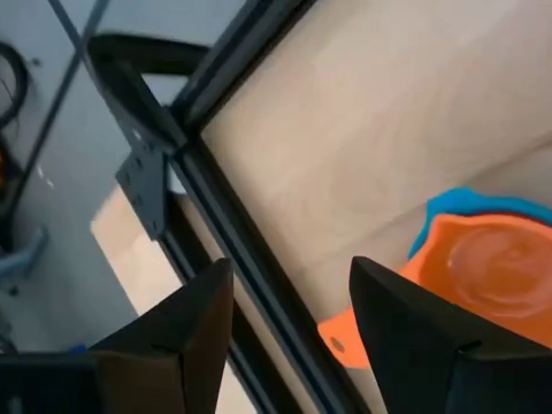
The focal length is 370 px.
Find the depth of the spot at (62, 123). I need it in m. Approx. 1.774 m.
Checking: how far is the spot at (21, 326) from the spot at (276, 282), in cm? Approx. 338.9 cm.
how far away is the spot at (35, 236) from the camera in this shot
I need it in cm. Approx. 230.7 cm.
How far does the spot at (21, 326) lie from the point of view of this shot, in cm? Approx. 281.2 cm.
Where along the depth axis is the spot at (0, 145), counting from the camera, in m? Approx. 2.234 m.
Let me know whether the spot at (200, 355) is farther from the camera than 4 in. Nope.
